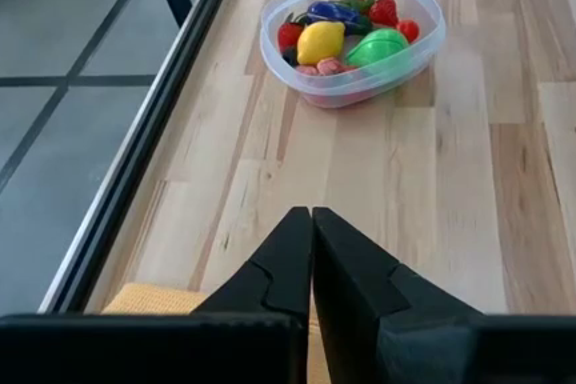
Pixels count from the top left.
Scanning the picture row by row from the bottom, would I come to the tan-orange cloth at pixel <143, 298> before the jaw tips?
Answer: Yes.
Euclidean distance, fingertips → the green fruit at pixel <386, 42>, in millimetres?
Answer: The gap is 332 millimetres.
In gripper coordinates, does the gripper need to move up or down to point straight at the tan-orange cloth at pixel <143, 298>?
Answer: It's down.
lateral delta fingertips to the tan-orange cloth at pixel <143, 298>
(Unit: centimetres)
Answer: It comes to 11.6 centimetres to the left.
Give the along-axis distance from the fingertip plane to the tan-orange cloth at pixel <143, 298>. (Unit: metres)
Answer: About 0.182 metres along the axis.
